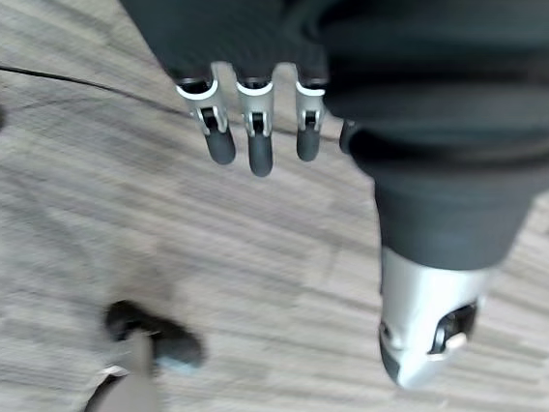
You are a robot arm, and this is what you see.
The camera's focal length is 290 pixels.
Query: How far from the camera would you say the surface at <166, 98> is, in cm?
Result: 53.8 centimetres.
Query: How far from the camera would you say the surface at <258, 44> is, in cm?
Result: 6.6 centimetres.
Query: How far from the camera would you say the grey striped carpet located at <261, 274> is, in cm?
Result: 60.4 centimetres.
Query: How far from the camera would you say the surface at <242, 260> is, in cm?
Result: 59.1 centimetres.
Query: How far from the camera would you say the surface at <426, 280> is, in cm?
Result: 13.1 centimetres.
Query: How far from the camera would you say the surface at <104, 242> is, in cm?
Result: 52.1 centimetres.
